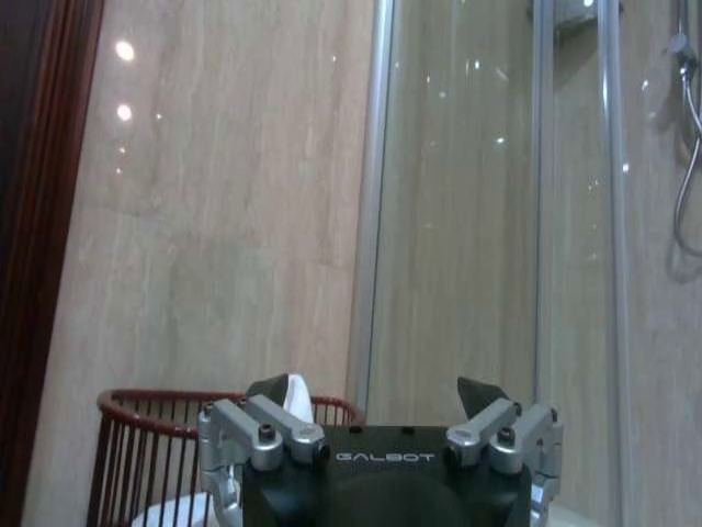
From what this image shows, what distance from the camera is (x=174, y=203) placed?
0.585m

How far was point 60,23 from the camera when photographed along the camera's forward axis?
0.510 metres

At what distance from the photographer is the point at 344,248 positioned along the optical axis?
0.766 metres

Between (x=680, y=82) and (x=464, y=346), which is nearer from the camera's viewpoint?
(x=464, y=346)

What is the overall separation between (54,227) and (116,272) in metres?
0.086

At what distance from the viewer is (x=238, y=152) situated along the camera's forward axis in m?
0.650

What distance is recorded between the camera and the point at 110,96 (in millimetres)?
543

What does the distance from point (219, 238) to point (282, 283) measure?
0.129 m

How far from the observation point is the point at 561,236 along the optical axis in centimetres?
49.2

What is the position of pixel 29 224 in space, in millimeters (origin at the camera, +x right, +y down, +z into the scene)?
(-442, -43, 473)

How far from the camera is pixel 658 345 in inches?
40.70

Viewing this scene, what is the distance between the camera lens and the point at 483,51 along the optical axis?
63.9 cm

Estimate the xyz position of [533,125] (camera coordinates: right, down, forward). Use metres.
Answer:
(0.265, -0.161, 0.540)

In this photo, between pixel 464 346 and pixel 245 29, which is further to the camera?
pixel 245 29

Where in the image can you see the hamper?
[163,438]

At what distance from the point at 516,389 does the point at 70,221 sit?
0.665 metres

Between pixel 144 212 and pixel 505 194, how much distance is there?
57.2 centimetres

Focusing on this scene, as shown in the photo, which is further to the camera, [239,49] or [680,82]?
[680,82]
